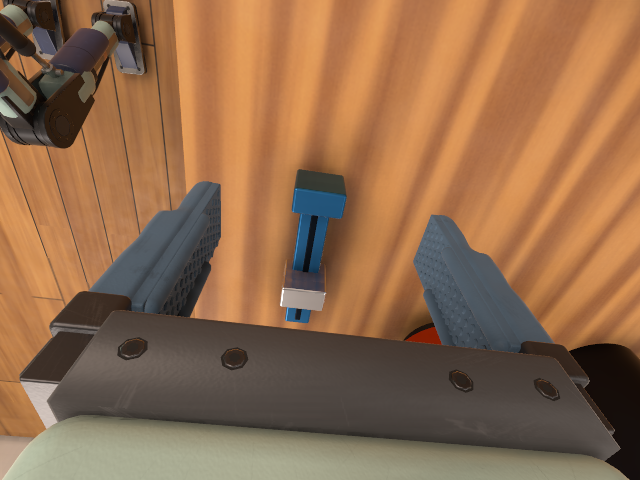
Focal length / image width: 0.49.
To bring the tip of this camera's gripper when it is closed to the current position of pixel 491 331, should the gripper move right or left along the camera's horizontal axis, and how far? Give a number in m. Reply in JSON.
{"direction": "right", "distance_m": 0.047}

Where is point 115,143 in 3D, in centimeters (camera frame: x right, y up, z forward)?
(-63.0, 29.7, 100.5)

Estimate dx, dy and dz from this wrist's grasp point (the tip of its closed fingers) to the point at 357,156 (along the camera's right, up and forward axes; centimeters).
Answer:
(2.5, 5.4, 8.4)

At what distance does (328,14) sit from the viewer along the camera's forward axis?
0.19 meters

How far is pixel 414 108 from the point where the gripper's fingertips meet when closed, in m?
0.12

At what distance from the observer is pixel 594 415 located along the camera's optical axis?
0.201 feet

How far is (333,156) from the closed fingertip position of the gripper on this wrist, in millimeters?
100

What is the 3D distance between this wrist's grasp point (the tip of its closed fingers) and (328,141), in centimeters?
10.0

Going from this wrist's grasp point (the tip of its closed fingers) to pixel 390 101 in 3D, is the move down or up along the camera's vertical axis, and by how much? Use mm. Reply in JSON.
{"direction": "up", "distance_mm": 85}

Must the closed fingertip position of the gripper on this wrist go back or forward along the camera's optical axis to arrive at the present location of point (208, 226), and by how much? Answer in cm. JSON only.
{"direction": "back", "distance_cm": 2.3}

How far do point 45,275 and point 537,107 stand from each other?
1.64m

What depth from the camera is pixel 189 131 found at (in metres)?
0.23

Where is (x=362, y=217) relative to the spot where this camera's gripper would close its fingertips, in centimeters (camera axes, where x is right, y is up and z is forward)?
(3.3, 1.1, 11.1)

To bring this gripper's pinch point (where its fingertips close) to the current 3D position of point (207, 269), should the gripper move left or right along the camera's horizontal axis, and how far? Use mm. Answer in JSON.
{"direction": "left", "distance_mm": 46}

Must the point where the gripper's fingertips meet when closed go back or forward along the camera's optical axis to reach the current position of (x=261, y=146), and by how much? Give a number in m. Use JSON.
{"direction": "forward", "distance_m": 0.080}

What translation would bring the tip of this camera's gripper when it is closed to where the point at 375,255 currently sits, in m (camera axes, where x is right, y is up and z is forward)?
(0.047, -0.020, 0.132)

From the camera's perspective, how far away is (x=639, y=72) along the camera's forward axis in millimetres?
208

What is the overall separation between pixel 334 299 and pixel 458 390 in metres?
0.25

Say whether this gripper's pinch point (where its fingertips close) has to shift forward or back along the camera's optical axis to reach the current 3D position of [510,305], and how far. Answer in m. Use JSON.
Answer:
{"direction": "back", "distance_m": 0.053}

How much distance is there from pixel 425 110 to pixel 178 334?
21.4 cm
